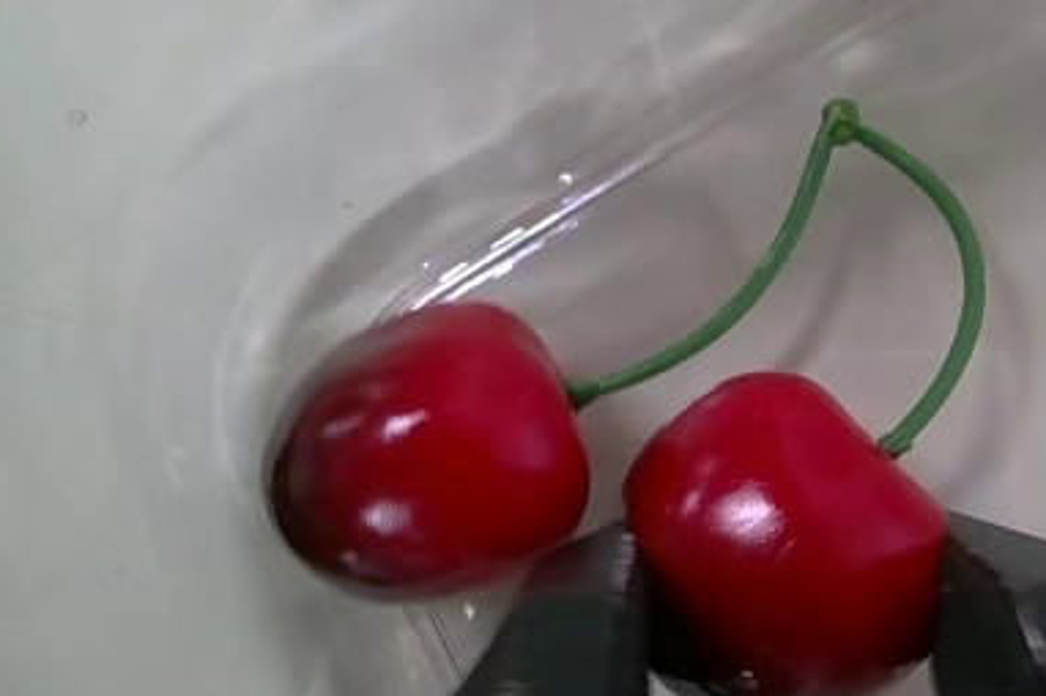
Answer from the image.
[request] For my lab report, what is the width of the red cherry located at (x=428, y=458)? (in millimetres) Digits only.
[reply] 29
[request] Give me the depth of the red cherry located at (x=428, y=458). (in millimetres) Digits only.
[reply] 94
